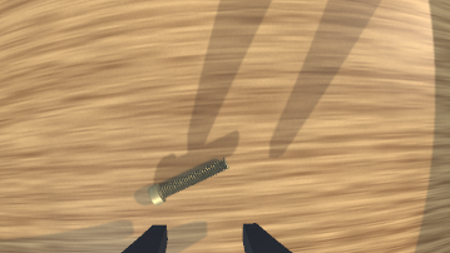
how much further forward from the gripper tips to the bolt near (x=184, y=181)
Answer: 1.0 centimetres ahead.
